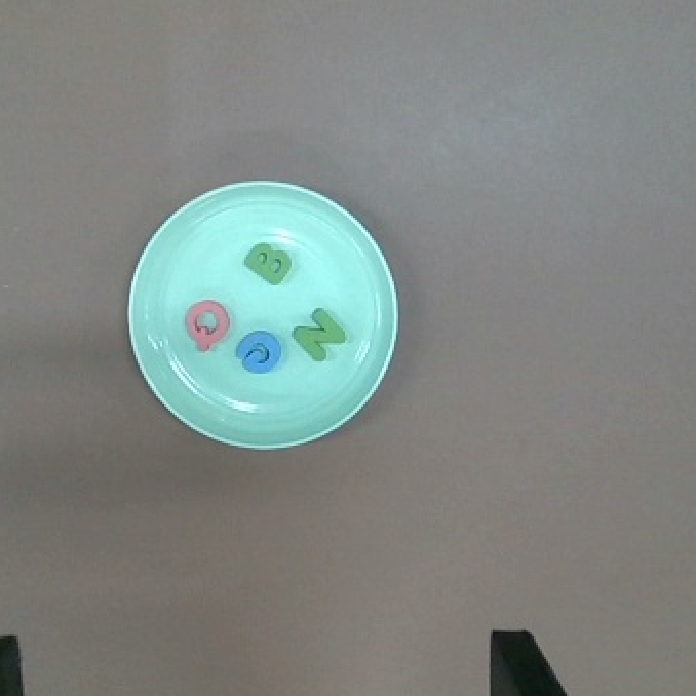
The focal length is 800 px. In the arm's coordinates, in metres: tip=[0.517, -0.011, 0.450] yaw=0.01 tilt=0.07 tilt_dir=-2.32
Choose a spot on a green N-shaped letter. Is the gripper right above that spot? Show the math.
Green N-shaped letter: pixel (329, 333)
Spot straight below the gripper: (315, 340)
Offset right in the image ~ 0.011 m
Offset up in the image ~ 0.005 m
Image right, in the arm's axes = (cos(yaw), sin(yaw)) = (cos(0.01), sin(0.01)) = (1.000, 0.010)
Image up, in the arm's axes = (-sin(yaw), cos(yaw)) = (-0.010, 1.000)
Move = offset right * image right + offset up * image up = 0.011 * (1.000, 0.010) + 0.005 * (-0.010, 1.000) = (0.011, 0.005) m
Target = tip + move = (0.517, -0.011) + (0.011, 0.005) = (0.528, -0.006) m
Distance to move = sqrt(0.011**2 + 0.005**2) = 0.012 m
Lined up (within 0.02 m)? 0.012 < 0.02, so yes
